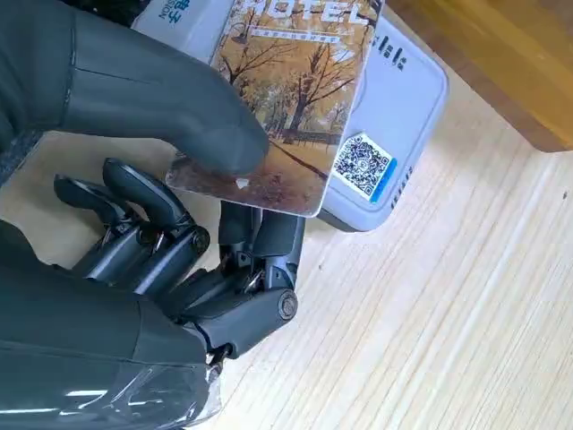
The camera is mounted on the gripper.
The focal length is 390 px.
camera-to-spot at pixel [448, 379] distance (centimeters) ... 24.0
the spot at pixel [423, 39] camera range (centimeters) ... 22.8
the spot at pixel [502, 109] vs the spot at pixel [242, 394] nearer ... spot at pixel [242, 394]
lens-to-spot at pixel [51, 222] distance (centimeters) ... 16.0
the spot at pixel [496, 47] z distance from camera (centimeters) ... 20.3
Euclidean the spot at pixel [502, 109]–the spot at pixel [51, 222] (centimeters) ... 25.4
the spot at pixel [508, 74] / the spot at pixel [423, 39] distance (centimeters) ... 4.9
